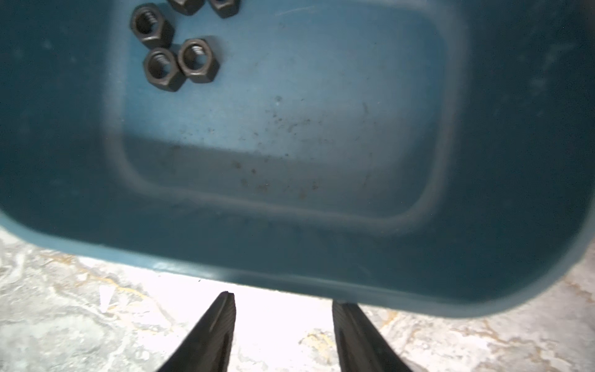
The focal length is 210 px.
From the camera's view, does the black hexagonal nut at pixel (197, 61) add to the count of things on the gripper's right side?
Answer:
no
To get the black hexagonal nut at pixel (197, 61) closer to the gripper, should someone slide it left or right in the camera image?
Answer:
right
